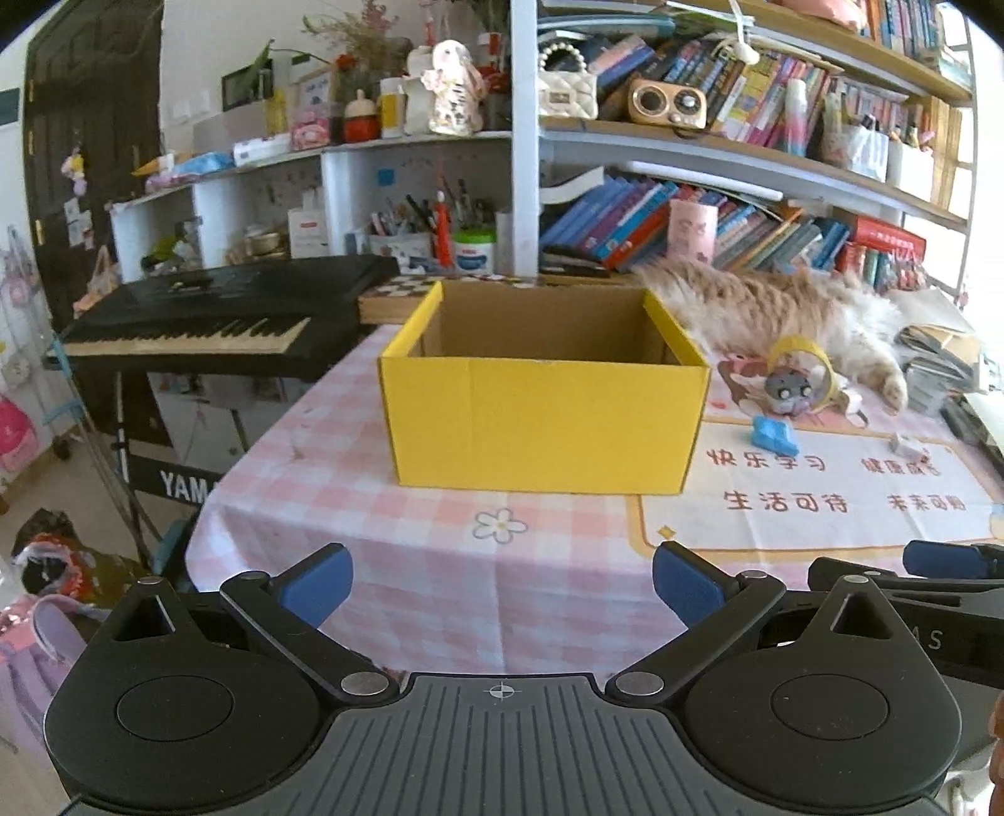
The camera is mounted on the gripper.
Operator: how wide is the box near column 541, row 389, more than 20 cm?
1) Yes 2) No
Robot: 1
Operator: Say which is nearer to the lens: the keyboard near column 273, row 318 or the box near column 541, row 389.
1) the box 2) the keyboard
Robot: 1
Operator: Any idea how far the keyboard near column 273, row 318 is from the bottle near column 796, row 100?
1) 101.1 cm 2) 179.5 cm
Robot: 1
